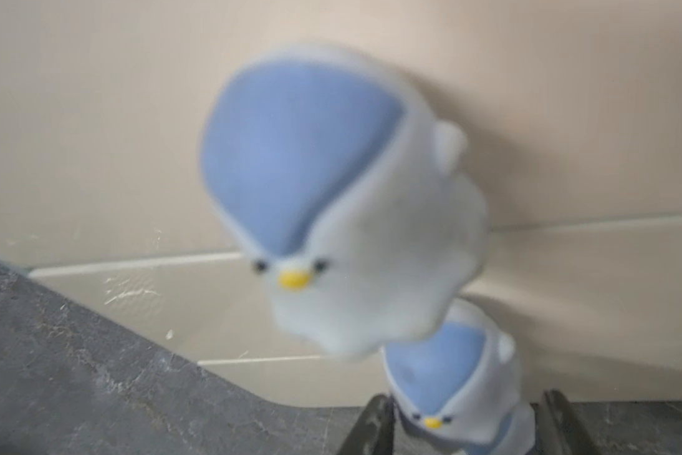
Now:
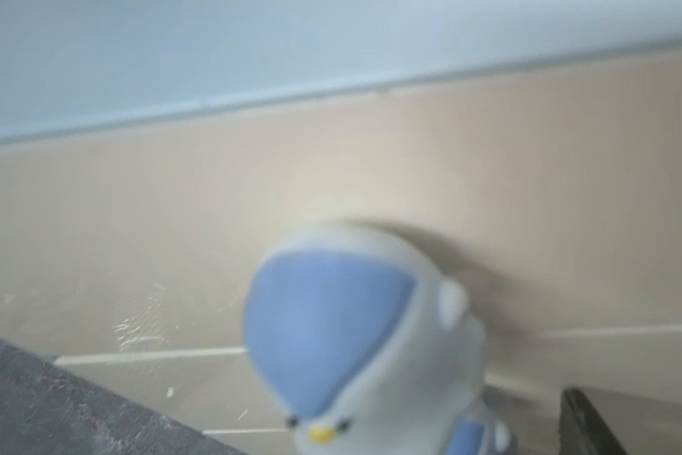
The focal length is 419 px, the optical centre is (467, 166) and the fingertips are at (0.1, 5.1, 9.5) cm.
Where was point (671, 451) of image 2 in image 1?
[676, 386]
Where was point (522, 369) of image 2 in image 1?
[528, 277]
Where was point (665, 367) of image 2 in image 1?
[678, 275]
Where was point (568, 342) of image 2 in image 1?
[578, 237]
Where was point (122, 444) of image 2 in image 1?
[122, 386]
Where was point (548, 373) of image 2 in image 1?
[555, 282]
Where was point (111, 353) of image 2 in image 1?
[95, 263]
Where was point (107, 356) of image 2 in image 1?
[91, 266]
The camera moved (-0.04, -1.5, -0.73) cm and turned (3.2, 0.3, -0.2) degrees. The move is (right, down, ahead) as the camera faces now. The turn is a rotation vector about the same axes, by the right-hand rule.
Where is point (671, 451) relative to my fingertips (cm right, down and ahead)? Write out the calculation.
Match in image 1: (676, 386)
Lens distortion: small, but non-square pixels can throw off triangulation
Depth by eye ≈ 12.7 cm
Right of the camera ≈ 6.2 cm
Down from the camera ≈ 8.1 cm
Offset = (right, down, depth) - fingertips = (6.2, 8.1, 12.7) - (0.1, 5.1, 9.5) = (6.1, 3.0, 3.2) cm
Between the fingers? no
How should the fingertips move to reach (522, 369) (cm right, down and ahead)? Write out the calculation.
Match in image 1: (528, 277)
Lens distortion: small, but non-square pixels can throw off triangulation
Depth by eye ≈ 8.4 cm
Right of the camera ≈ 1.1 cm
Down from the camera ≈ 3.8 cm
Offset = (right, down, depth) - fingertips = (1.1, 3.8, 8.4) - (0.1, 5.1, 9.5) = (1.0, -1.3, -1.1) cm
Between the fingers? maybe
